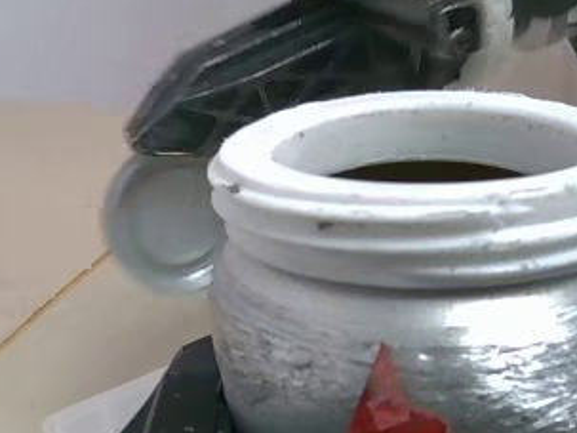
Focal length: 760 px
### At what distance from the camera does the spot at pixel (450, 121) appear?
Maybe 8.2 cm.

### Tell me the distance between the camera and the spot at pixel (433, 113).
The spot at pixel (433, 113) sits about 8.2 cm away.

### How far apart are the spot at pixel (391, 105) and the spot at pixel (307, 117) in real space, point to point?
Around 0.9 cm.

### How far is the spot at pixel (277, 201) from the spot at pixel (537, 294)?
Around 2.2 cm.

